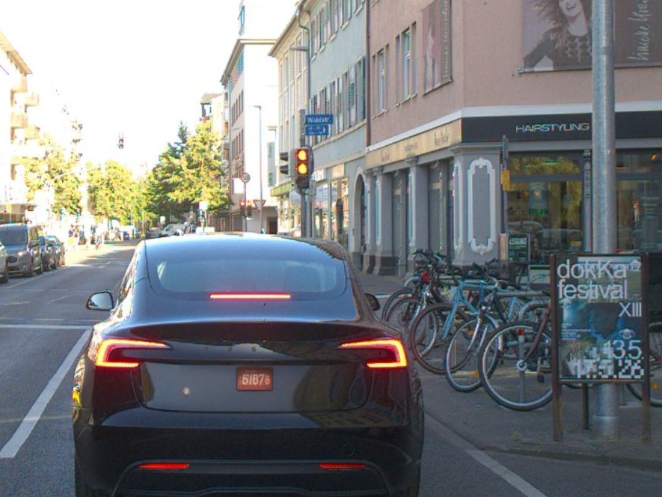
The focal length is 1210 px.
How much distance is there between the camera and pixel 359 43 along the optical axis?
42.2 meters

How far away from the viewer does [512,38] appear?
27.6 metres

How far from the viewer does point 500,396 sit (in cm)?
1032

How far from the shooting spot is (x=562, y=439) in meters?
8.73

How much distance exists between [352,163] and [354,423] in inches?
1495

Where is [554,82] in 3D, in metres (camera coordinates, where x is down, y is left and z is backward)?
(-3.50, -4.94, -27.40)

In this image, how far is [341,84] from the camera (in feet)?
150

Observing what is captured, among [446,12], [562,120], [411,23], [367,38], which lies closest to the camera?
[562,120]

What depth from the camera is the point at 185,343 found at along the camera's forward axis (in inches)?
225

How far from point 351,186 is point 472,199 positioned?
16.5m

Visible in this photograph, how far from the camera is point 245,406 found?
5.76m

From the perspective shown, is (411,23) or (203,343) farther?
(411,23)

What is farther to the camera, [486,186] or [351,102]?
[351,102]

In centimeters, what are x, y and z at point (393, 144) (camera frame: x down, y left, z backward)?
(-288, -181, -3566)

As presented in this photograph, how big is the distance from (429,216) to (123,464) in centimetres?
2743

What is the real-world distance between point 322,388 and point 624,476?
2871 mm

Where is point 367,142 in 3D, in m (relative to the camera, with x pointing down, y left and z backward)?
(-3.35, -1.21, -40.29)

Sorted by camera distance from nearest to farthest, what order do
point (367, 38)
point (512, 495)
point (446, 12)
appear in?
point (512, 495)
point (446, 12)
point (367, 38)

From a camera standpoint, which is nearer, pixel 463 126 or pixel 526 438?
pixel 526 438

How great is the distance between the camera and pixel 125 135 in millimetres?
63869

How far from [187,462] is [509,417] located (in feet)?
15.4

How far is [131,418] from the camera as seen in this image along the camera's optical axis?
18.7 ft

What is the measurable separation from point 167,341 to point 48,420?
406cm
